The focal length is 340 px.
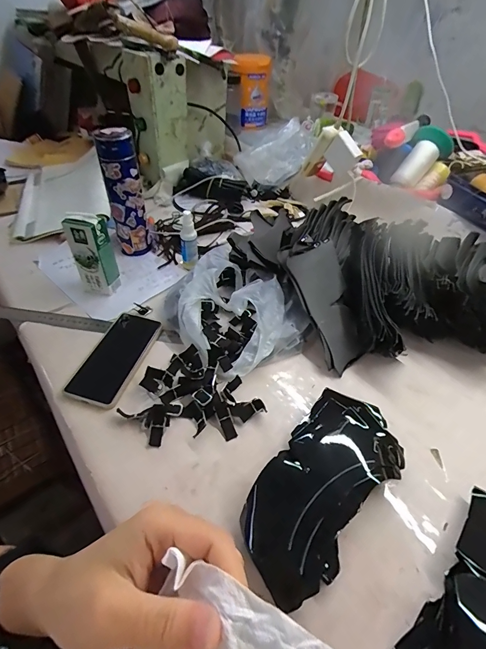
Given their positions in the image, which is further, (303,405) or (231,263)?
(231,263)

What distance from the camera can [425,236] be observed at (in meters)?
0.598

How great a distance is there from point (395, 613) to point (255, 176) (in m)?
0.915

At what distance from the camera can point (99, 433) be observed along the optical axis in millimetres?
433

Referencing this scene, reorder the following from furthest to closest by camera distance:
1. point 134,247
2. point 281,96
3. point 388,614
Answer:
point 281,96 → point 134,247 → point 388,614

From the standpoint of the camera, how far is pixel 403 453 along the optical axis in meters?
0.407

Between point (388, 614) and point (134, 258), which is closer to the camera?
point (388, 614)

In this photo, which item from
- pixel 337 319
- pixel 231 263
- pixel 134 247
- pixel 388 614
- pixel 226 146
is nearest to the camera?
pixel 388 614

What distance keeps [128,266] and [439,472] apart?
0.607 m

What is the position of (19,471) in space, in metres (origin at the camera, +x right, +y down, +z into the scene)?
(-0.398, 0.260, 0.608)

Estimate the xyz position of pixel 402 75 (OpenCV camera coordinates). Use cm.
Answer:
(80.3, -124.9, 171.8)

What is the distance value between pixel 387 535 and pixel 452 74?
6.649 ft

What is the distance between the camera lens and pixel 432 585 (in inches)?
12.88

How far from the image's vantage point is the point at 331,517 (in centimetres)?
33.1

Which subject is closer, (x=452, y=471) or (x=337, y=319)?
(x=452, y=471)

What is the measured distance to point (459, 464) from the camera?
0.415m

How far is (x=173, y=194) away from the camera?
852 millimetres

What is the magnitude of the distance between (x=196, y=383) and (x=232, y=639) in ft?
1.131

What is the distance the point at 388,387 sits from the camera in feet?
1.614

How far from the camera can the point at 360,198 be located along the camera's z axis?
29.79 inches

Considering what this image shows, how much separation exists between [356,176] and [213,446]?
2.143 feet

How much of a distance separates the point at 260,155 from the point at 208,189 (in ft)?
0.625

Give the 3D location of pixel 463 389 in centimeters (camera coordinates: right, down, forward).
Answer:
(31.5, 9.4, 48.9)
